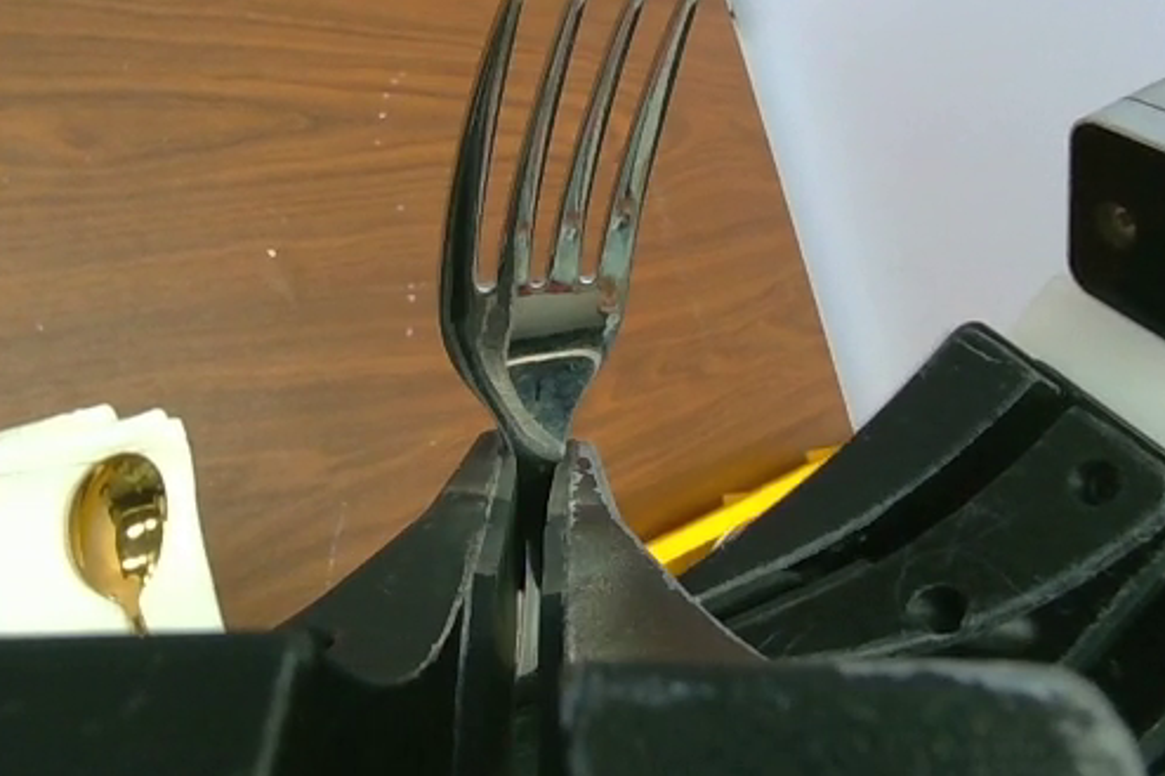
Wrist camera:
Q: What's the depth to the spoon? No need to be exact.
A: 34 cm
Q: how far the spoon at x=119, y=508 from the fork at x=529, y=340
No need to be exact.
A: 28 cm
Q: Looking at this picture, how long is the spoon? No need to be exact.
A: 5 cm
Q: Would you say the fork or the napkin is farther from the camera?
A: The napkin
